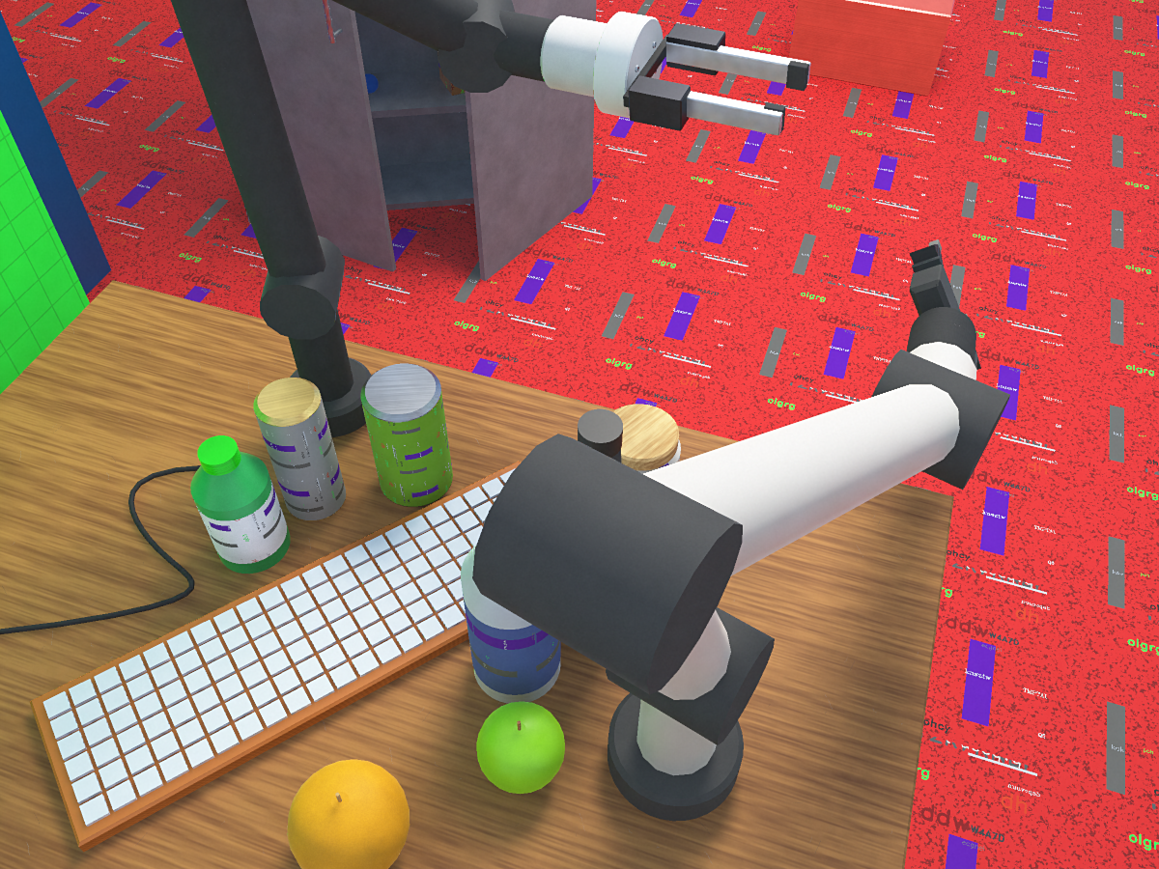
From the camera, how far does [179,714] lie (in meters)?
0.773

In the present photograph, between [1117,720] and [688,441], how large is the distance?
1.145 meters

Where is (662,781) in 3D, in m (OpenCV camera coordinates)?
(0.058, 0.243, 0.723)

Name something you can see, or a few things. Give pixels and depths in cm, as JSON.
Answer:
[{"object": "can", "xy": [408, 434], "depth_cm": 84.4}]

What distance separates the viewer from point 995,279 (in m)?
2.406

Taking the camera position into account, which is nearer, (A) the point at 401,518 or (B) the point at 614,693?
(B) the point at 614,693

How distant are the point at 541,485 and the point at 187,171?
8.447ft

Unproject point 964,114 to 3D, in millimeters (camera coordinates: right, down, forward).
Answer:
(1067, -888, 2867)

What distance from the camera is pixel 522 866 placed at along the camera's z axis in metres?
0.718

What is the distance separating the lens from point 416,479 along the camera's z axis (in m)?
0.889

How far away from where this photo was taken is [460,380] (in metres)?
1.026

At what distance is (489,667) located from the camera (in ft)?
2.509

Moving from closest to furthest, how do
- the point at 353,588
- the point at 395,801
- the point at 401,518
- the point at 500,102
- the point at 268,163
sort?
the point at 395,801 → the point at 268,163 → the point at 353,588 → the point at 401,518 → the point at 500,102

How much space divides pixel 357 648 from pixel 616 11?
2870 mm

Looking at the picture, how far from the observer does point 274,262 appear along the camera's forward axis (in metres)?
0.836

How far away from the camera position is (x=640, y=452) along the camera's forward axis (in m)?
0.841

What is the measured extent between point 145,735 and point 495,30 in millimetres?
598

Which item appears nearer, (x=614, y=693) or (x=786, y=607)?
(x=614, y=693)
